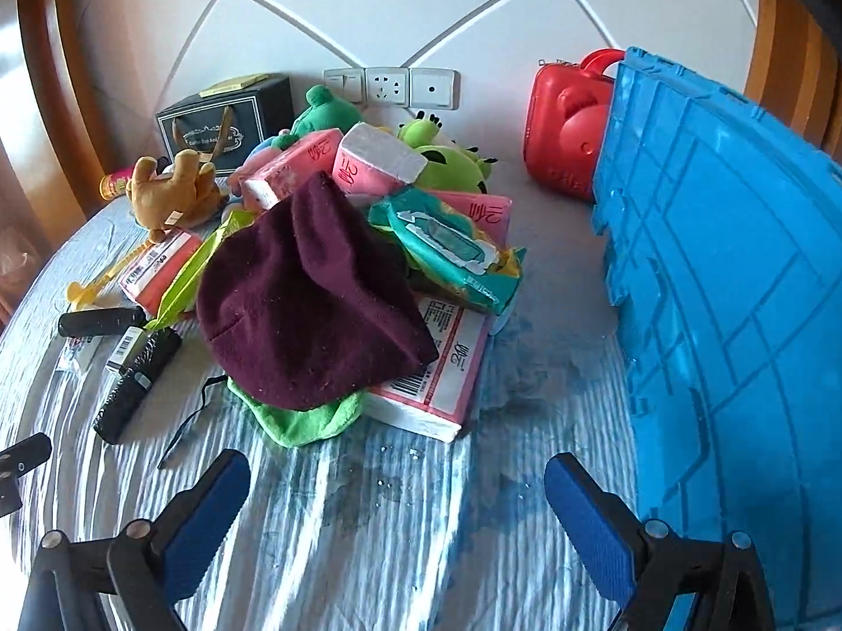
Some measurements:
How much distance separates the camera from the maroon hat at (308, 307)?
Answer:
28.6 centimetres
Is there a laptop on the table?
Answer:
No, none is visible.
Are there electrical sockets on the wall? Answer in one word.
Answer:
Yes
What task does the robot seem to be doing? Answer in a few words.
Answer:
Sorting or clearing a cluttered pile
